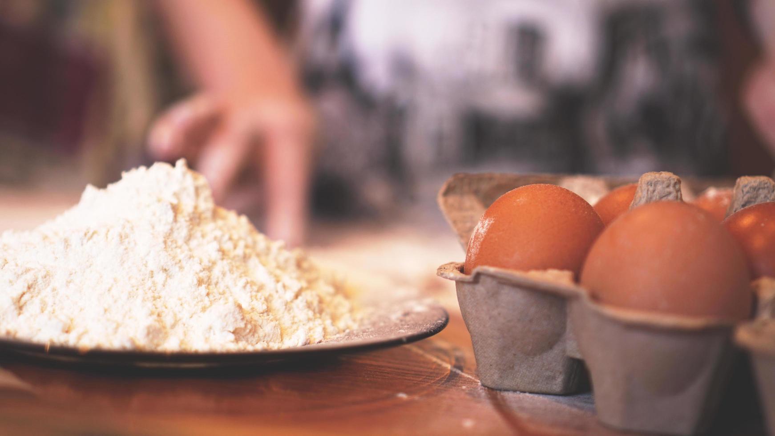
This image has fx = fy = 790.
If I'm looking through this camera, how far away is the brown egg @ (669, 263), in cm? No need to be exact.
21 cm or so.
